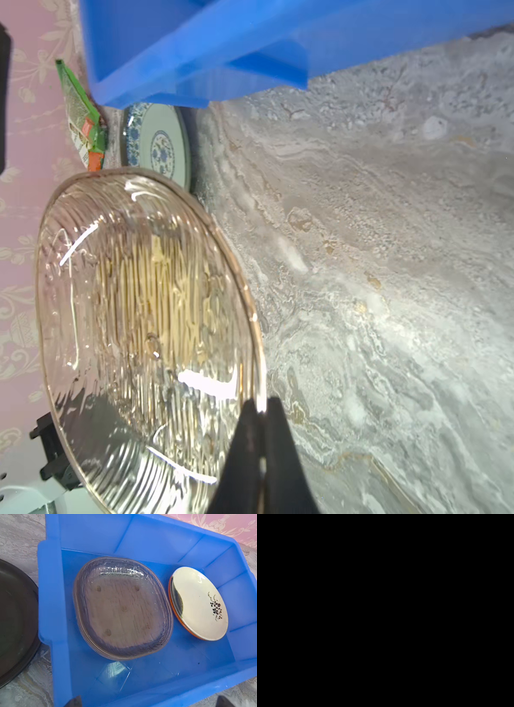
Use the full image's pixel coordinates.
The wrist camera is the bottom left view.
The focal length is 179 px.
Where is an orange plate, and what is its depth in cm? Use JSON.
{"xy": [172, 604], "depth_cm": 31.5}
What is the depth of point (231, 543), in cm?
37.6
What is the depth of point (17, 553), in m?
0.245
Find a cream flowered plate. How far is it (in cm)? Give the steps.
Pixel: (199, 603)
Edge pixels: (175, 571), (220, 638)
Size in the image = √((220 − 175)² + (638 − 571)²) = 81 px
Real size ≈ 15.4 cm
Depth = focal length × real size ÷ size in the image = 179 × 15.4 ÷ 81 = 34.0 cm
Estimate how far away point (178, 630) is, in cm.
32.9
